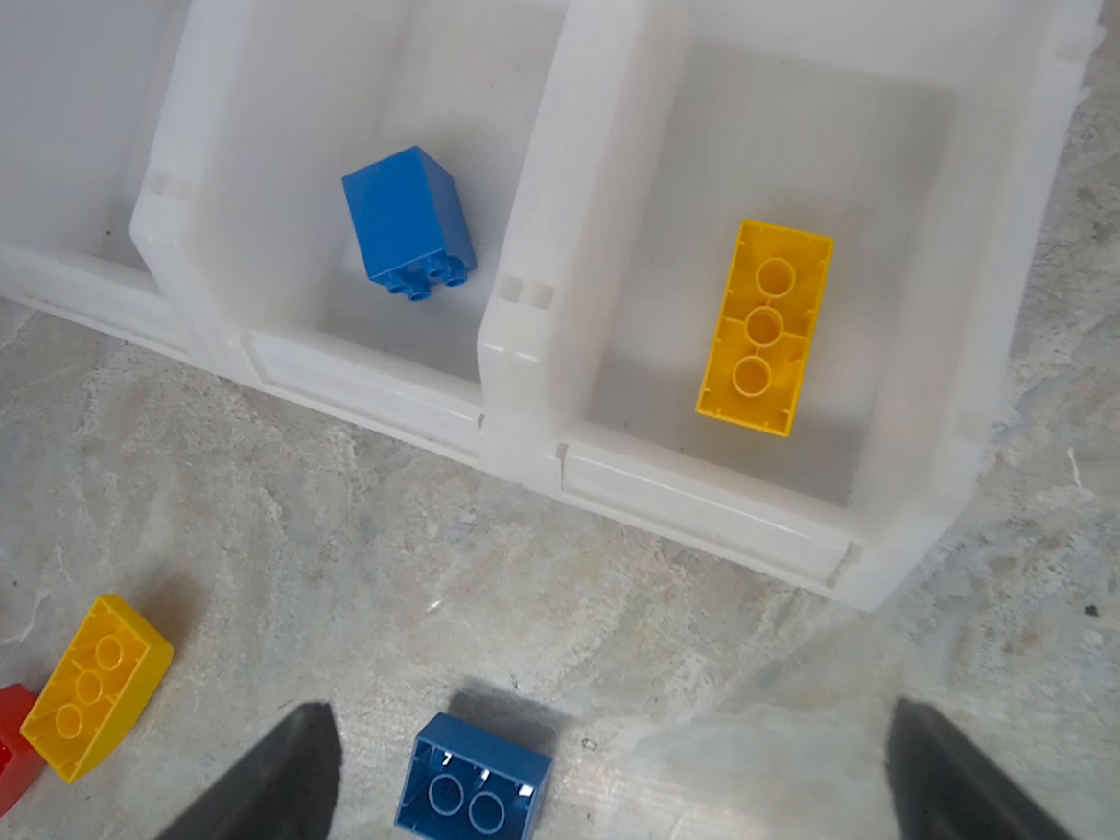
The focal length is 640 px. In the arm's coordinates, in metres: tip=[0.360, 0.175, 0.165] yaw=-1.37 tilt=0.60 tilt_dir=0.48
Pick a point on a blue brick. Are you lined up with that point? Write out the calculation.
Blue brick: pixel (404, 210)
Where the gripper would land if it went straight down: (682, 561)
Offset right in the picture ≈ -0.095 m
Offset up in the picture ≈ 0.120 m
Picture right, in the arm's axes = (cos(yaw), sin(yaw)) = (cos(-1.37), sin(-1.37)) = (0.199, -0.980)
Picture up, in the arm's axes = (-sin(yaw), cos(yaw)) = (0.980, 0.199)
Move = offset right × picture right + offset up × picture up = -0.095 × (0.199, -0.980) + 0.120 × (0.980, 0.199) = (0.099, 0.117) m
Goal = tip + move = (0.360, 0.175) + (0.099, 0.117) = (0.459, 0.292) m
Length of the move = √(0.099² + 0.117²) = 0.153 m
Lined up (within 0.02 m)? 0.153 ≥ 0.02, so no
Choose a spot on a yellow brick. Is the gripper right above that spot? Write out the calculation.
Yellow brick: pixel (768, 325)
Where the gripper would land if it went straight down: (682, 561)
Offset right in the picture ≈ 0.032 m
Offset up in the picture ≈ 0.079 m
Picture right, in the arm's axes = (cos(yaw), sin(yaw)) = (cos(-1.37), sin(-1.37)) = (0.199, -0.980)
Picture up, in the arm's axes = (-sin(yaw), cos(yaw)) = (0.980, 0.199)
Move = offset right × picture right + offset up × picture up = 0.032 × (0.199, -0.980) + 0.079 × (0.980, 0.199) = (0.084, -0.016) m
Goal = tip + move = (0.360, 0.175) + (0.084, -0.016) = (0.444, 0.159) m
Length of the move = √(0.084² + (-0.016)²) = 0.086 m
Lined up (within 0.02 m)? 0.086 ≥ 0.02, so no
